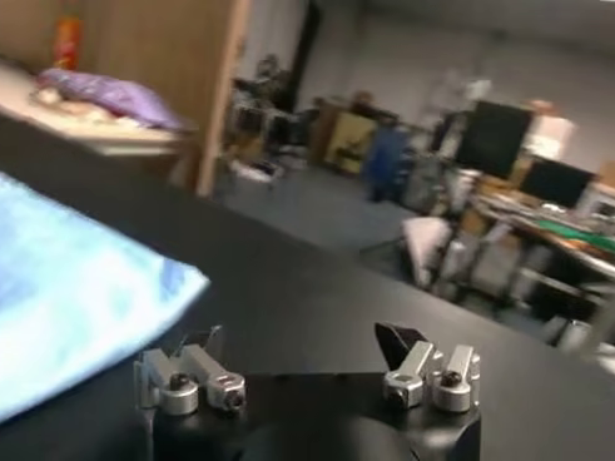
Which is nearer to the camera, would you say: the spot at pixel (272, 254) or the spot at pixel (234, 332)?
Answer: the spot at pixel (234, 332)
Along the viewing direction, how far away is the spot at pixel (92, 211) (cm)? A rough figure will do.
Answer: 40 centimetres
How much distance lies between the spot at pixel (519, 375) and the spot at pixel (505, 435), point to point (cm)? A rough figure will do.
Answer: 10 centimetres
